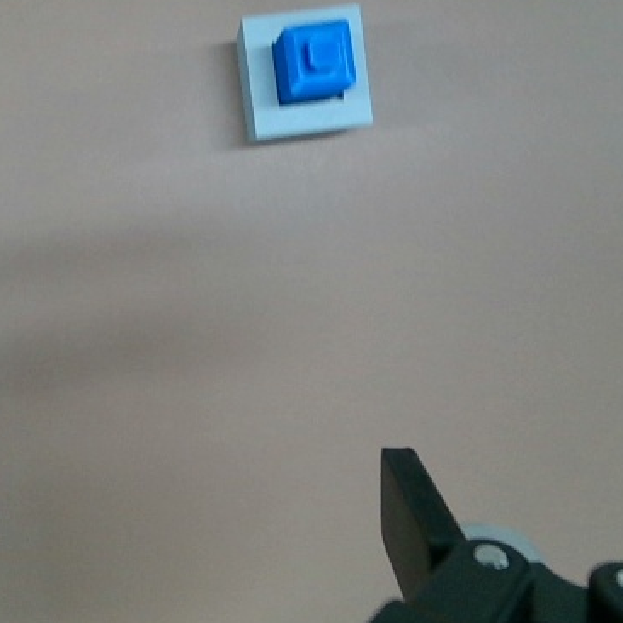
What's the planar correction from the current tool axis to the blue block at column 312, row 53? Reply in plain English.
To point right at the blue block at column 312, row 53, I need to shift 6.0 cm right and 12.7 cm up.
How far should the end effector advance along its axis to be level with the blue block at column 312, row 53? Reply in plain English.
Measured along the approach axis, the fingertips are short of the blue block at column 312, row 53 by 29.9 cm.
